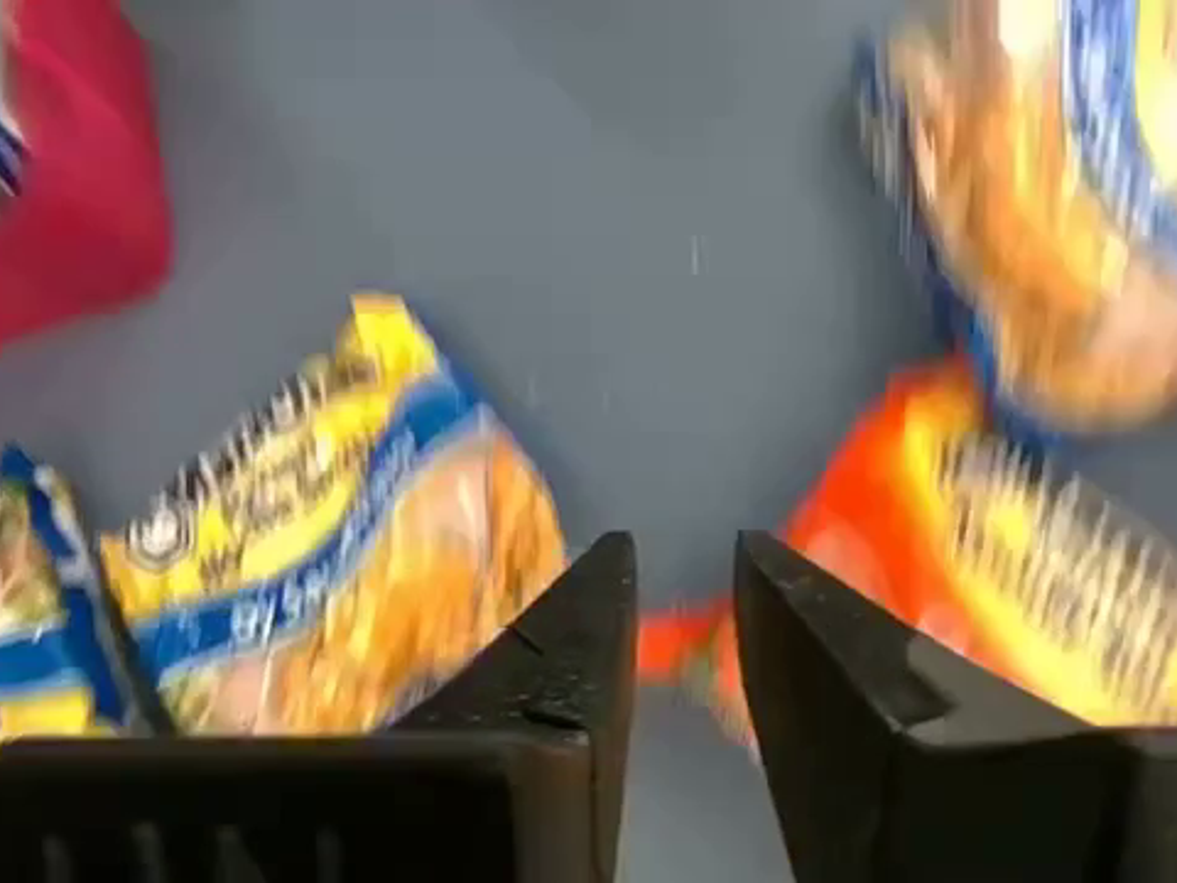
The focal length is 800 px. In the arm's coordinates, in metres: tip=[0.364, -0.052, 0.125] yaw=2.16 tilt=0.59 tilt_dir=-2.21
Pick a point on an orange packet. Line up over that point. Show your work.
Orange packet: at (999, 589)
Spot straight below the gripper: (758, 583)
Offset right in the image ~ 0.057 m
Offset up in the image ~ -0.002 m
Image right, in the arm's axes = (cos(yaw), sin(yaw)) = (cos(2.16), sin(2.16)) = (-0.556, 0.831)
Image up, in the arm's axes = (-sin(yaw), cos(yaw)) = (-0.831, -0.556)
Move = offset right * image right + offset up * image up = 0.057 * (-0.556, 0.831) + (-0.002) * (-0.831, -0.556) = (-0.030, 0.048) m
Goal = tip + move = (0.364, -0.052) + (-0.030, 0.048) = (0.334, -0.004) m
Length of the move = sqrt((-0.030)**2 + 0.048**2) = 0.057 m
Lined up already (within 0.02 m)? 0.057 >= 0.02, so no
